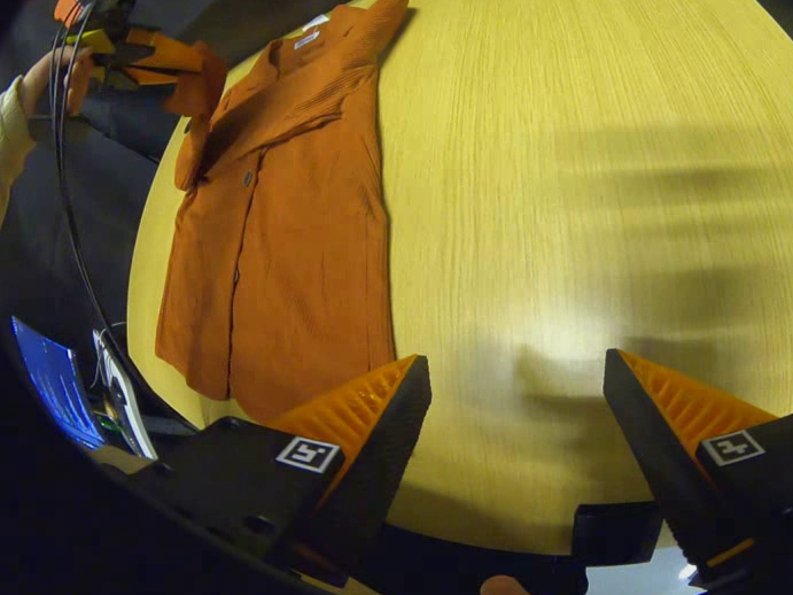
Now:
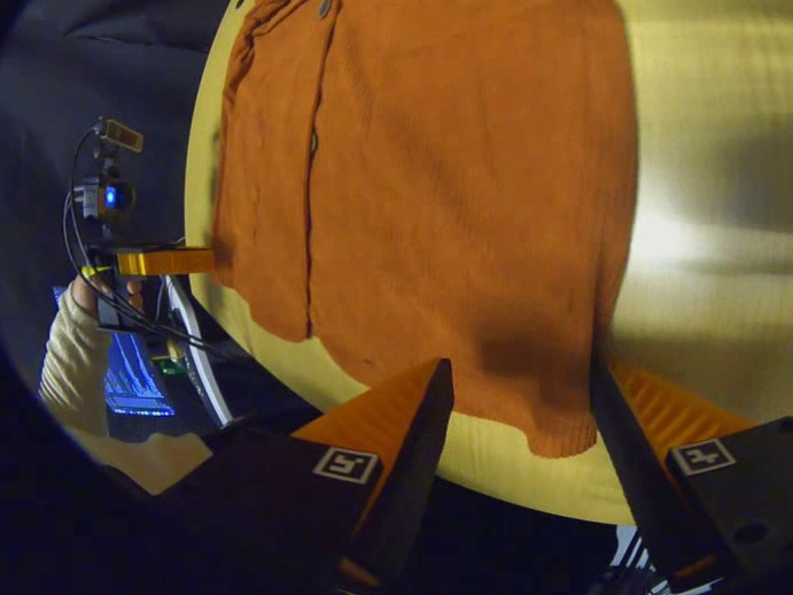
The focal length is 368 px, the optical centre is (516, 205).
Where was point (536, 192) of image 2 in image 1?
[342, 320]
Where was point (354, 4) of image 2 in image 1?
[265, 182]
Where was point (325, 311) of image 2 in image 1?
[241, 382]
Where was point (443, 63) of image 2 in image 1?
[306, 242]
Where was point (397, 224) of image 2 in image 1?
[280, 332]
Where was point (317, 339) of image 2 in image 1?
[234, 400]
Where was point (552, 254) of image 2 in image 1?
[349, 353]
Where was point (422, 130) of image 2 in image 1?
[294, 280]
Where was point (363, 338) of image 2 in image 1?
[261, 400]
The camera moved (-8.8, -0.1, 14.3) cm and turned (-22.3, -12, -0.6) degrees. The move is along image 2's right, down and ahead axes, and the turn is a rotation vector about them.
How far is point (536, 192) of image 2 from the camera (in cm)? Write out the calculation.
In image 1: (342, 320)
Lens distortion: too large to triangulate
Depth by eye ~ 15.5 cm
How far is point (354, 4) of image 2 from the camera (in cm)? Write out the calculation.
In image 1: (265, 182)
Lens distortion: too large to triangulate
Depth by eye ~ 22.1 cm
